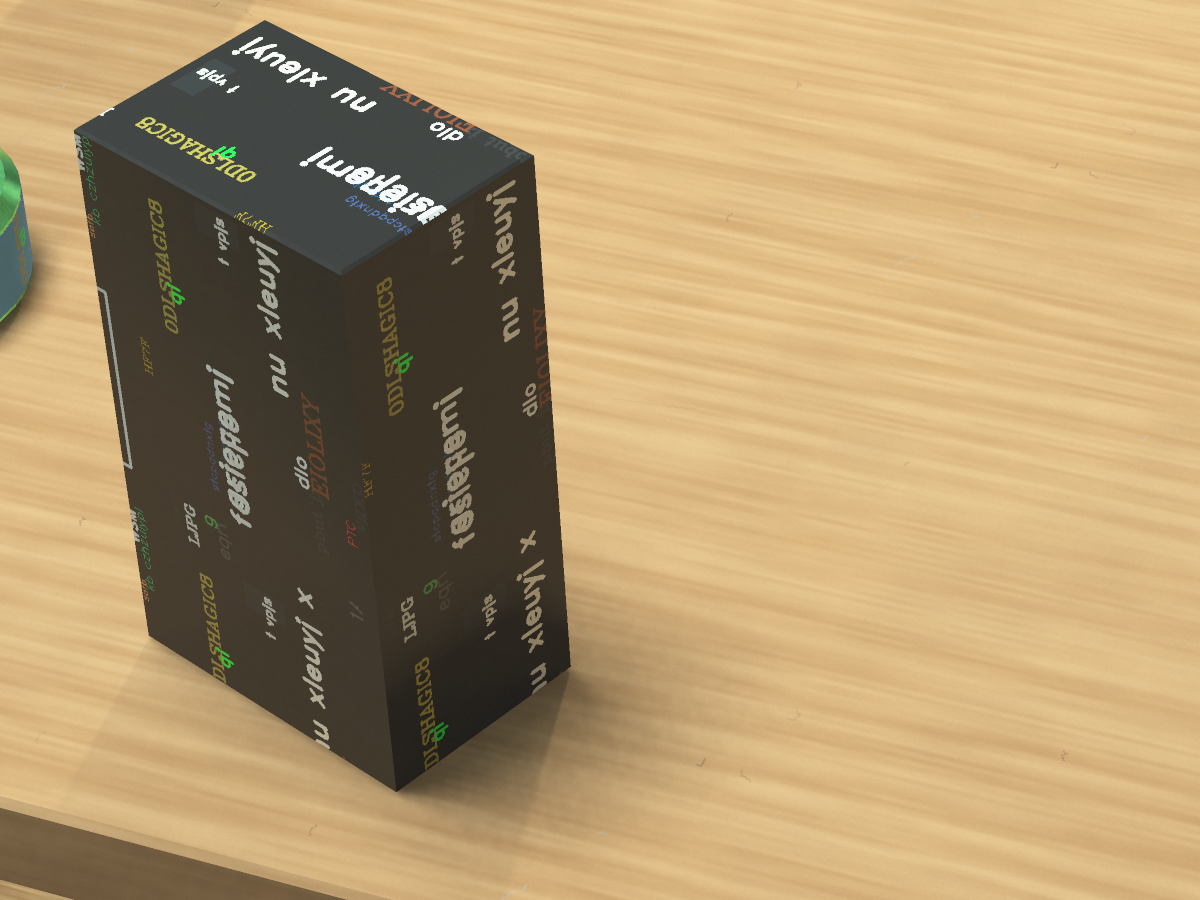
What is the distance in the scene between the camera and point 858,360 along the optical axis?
4.036 ft

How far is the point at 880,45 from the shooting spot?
1356 mm

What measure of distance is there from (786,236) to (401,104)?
24.7 cm

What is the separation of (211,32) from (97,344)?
163mm

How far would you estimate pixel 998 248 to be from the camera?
126.9cm

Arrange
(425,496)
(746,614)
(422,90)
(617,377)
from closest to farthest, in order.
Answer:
(425,496) → (746,614) → (617,377) → (422,90)

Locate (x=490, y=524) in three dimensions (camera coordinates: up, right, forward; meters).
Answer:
(-0.018, -0.027, 1.082)

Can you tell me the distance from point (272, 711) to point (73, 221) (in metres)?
0.235

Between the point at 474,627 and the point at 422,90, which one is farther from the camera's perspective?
the point at 422,90

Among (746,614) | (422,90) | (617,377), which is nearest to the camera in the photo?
(746,614)

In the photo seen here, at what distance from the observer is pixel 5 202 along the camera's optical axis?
49.34 inches

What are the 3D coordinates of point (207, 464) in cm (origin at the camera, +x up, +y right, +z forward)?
(-0.4, -9.6, 108.6)

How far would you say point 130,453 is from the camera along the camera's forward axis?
111.1 centimetres

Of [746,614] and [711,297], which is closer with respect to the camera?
[746,614]

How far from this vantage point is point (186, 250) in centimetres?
104.4

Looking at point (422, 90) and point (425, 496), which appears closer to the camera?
point (425, 496)

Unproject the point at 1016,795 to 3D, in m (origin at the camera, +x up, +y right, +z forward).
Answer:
(-0.085, 0.102, 1.088)

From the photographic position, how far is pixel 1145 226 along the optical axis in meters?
1.274

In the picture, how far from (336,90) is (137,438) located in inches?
4.24

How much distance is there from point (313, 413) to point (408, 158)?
2.51 inches

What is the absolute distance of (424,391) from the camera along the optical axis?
41.00 inches

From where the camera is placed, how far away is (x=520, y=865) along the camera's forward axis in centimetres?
107.7

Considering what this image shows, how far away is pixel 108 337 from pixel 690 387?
198mm
